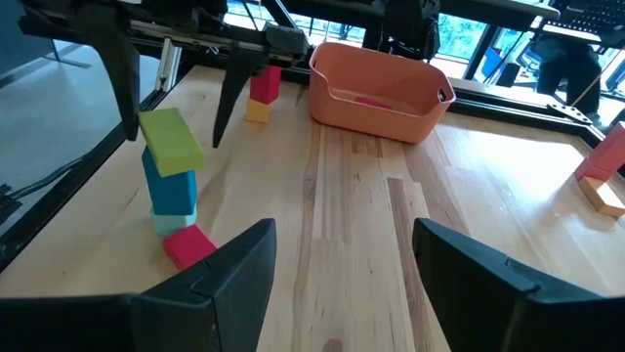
[request] If the camera were rotated 180 degrees about its viewing axis, would the blue block near (172, 189) appear to the left of the gripper?
[reply] no
[request] Is there more horizontal room between the blue block near (172, 189) and the left edge of the photo than between it and the right edge?
[reply] no
[request] If the photo were flipped horizontally, which side would the red block near (187, 245) be on, right or left?
[reply] right
